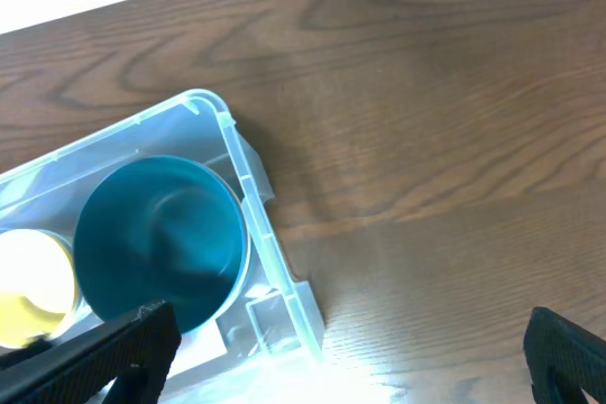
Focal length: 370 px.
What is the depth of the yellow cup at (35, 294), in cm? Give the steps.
Real size ≈ 10.7 cm
Opposite edges: (35, 230), (35, 336)
Size in pixels = 336 − 230 = 106 px
Depth = focal length × real size ÷ size in pixels = 370 × 10.7 ÷ 106 = 37.3 cm
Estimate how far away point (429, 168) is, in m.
0.411
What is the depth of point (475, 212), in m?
0.402
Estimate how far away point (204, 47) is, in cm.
44.8
